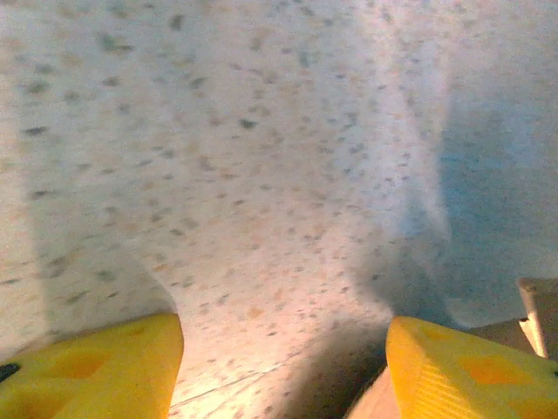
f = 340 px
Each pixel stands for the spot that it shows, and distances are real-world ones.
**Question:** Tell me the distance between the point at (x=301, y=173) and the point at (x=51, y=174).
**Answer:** 66 millimetres

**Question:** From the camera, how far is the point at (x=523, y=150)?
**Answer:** 211 millimetres

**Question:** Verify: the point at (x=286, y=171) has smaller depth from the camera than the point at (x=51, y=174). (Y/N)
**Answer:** N

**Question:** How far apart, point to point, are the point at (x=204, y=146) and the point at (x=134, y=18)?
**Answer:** 31 millimetres

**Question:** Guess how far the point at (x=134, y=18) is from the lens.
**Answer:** 70 millimetres

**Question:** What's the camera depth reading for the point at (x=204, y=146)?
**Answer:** 85 millimetres

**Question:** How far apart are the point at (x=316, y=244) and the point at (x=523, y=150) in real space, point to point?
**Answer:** 175 millimetres

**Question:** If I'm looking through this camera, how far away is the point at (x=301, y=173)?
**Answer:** 107 millimetres

